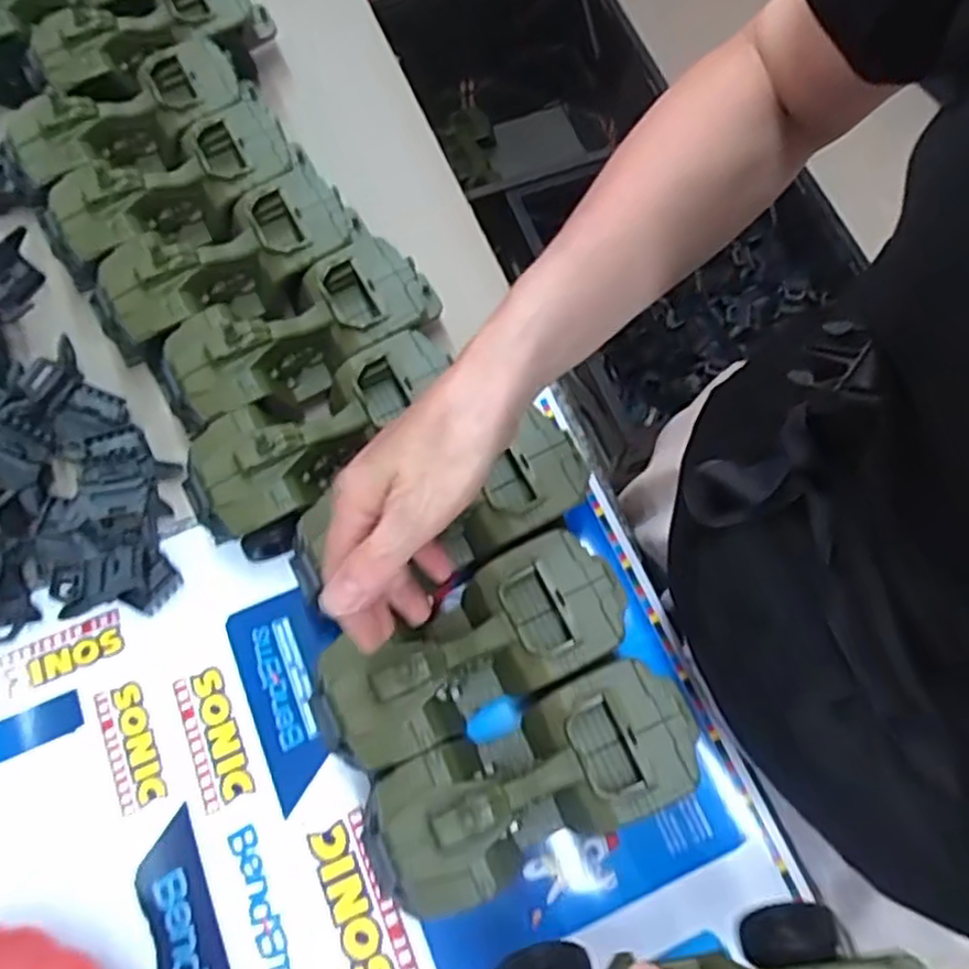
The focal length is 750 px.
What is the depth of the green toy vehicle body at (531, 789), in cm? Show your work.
Edge pixels: (373, 870), (689, 709)
Physical span ~ 20.2 cm
Span in pixels = sqrt((689 - 373)**2 + (870 - 709)**2) = 355 px
Depth = focal length * physical span / span in pixels = 750 * 20.2 / 355 = 42.7 cm
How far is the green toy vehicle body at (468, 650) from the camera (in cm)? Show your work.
Edge pixels: (320, 726), (615, 575)
Physical span ~ 19.9 cm
Span in pixels = sqrt((615 - 320)**2 + (726 - 575)**2) = 331 px
Depth = focal length * physical span / span in pixels = 750 * 19.9 / 331 = 45.1 cm
